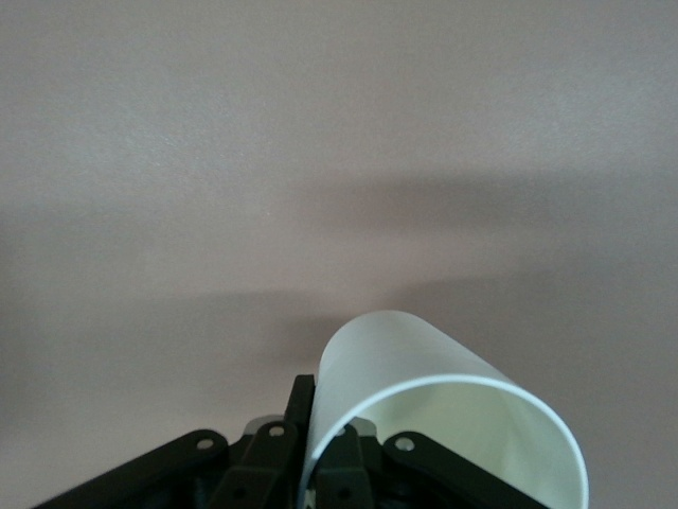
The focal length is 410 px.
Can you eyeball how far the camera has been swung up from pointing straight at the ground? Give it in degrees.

Roughly 11 deg

